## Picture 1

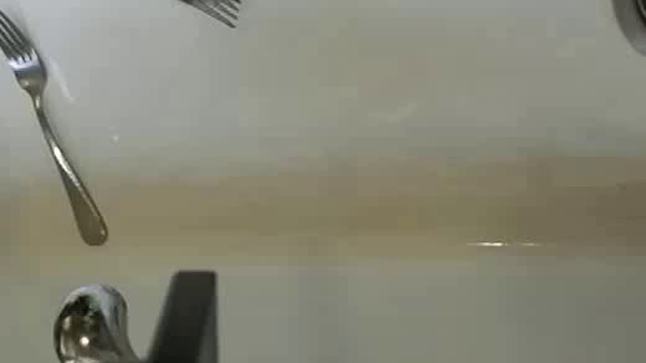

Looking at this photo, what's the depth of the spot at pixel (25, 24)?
712 millimetres
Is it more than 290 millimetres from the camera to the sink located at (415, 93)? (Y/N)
Y
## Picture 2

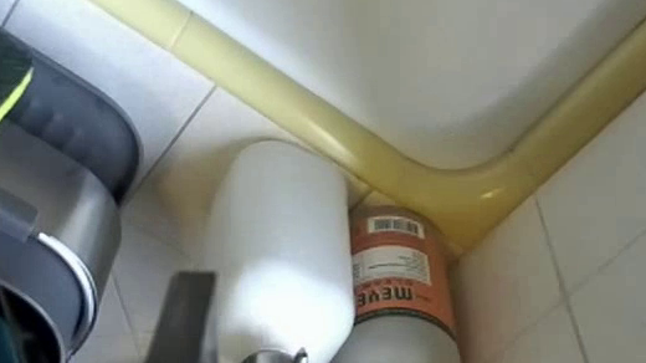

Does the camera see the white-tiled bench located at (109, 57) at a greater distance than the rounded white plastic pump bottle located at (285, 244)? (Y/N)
Y
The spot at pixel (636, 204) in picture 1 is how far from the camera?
668 millimetres
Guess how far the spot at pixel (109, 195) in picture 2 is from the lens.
460 millimetres
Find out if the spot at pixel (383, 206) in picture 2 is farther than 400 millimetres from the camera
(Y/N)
Y
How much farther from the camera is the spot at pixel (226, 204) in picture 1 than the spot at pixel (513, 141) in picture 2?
204 millimetres
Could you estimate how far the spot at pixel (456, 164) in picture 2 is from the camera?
540 millimetres
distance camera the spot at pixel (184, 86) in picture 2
496 millimetres
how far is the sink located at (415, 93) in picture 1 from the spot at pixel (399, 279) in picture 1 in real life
141 millimetres
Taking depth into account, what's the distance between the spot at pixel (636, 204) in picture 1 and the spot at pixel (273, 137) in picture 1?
272 millimetres
